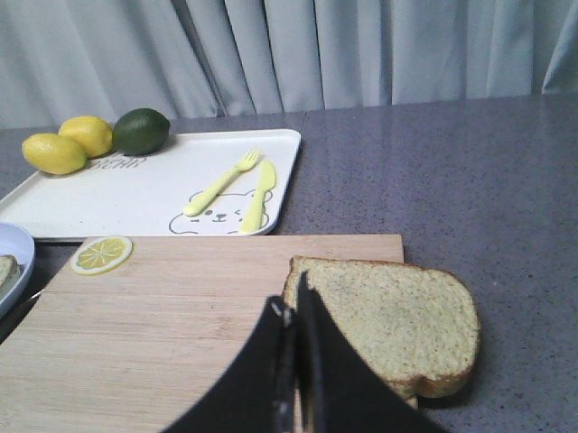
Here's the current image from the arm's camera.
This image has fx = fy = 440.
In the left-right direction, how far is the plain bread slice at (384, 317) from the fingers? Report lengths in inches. right 2.6 inches
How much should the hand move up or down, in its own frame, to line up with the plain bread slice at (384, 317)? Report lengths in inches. down 4.6 inches
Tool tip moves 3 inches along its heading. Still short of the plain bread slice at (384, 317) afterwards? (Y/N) Y
